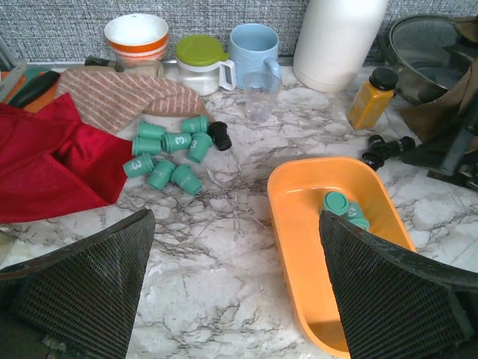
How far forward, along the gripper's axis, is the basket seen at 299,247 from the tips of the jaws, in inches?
About 4.3 in, forward only.
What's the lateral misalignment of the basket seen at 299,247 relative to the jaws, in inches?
3.6 in to the right.
